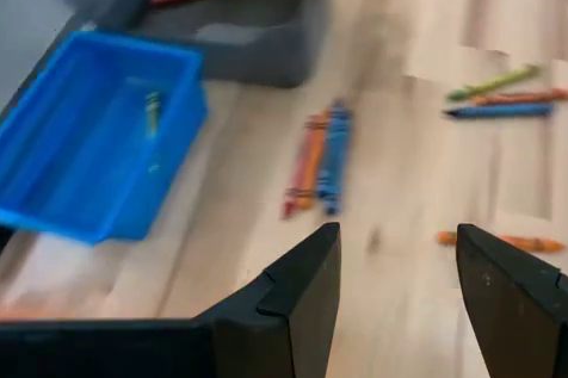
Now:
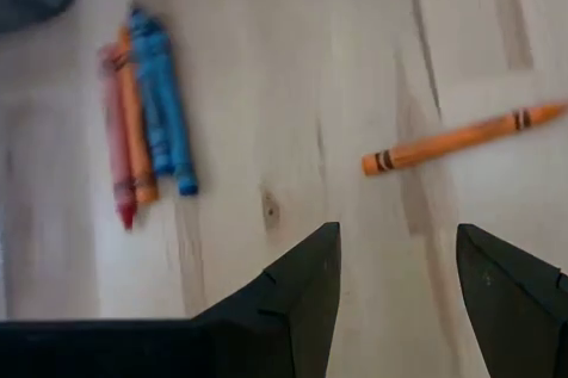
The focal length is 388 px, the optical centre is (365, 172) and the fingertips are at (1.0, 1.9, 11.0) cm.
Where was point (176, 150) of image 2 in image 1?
[333, 185]
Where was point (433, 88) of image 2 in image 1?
[491, 208]
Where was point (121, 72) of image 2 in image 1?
[316, 131]
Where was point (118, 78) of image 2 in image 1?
[314, 134]
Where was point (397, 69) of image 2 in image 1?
[473, 191]
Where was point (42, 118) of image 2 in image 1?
[257, 137]
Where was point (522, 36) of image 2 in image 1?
[547, 201]
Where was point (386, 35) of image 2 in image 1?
[471, 171]
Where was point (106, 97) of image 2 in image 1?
[302, 141]
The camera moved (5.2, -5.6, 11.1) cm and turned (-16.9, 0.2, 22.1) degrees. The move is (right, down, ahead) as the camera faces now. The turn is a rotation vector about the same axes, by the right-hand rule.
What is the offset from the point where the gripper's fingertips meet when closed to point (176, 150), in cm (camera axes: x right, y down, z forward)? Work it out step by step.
Same point in image 1: (333, 185)
Lens distortion: small
With the camera's turn undone = (333, 185) rotated by (16.9, -0.2, -22.1) degrees = (316, 83)
Disparity in x = 316 - 176 = 140 px
Pixels from centre = 316 - 365 = -49 px
Depth = (focal length * move right - pixels from centre * move ahead) / disparity = (388 * 5.2 - (-49) * 11.1) / 140 = (2017.6 - (-543.9)) / 140 = 2561.5 / 140 = 18.3 cm
Right of the camera = (x - centre x) * depth / focal length = (176 - 365) * 18.3 / 388 = -8.9 cm
Down from the camera = (y - centre y) * depth / focal length = (150 - 172) * 18.3 / 388 = -1.0 cm
Offset = (right, down, depth) - fingertips = (-8.9, -1.0, 18.3) - (1.0, 1.9, 11.0) = (-9.9, -2.9, 7.3) cm
Between the fingers? no
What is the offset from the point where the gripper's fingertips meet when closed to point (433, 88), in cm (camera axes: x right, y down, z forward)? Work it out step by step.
Same point in image 1: (491, 208)
Lens distortion: small
With the camera's turn undone = (491, 208) rotated by (16.9, -0.2, -22.1) degrees = (476, 43)
Disparity in y = 43 - 88 = -45 px
Pixels from centre = 43 - 172 = -129 px
Depth = (focal length * move down - pixels from centre * move ahead) / disparity = (388 * (-5.6) - (-129) * 11.1) / (-45) = (-2172.8 - (-1431.9)) / (-45) = -740.9 / (-45) = 16.5 cm
Right of the camera = (x - centre x) * depth / focal length = (433 - 365) * 16.5 / 388 = 2.9 cm
Down from the camera = (y - centre y) * depth / focal length = (88 - 172) * 16.5 / 388 = -3.6 cm
Offset = (right, down, depth) - fingertips = (2.9, -3.6, 16.5) - (1.0, 1.9, 11.0) = (1.9, -5.5, 5.5) cm
Between the fingers? no
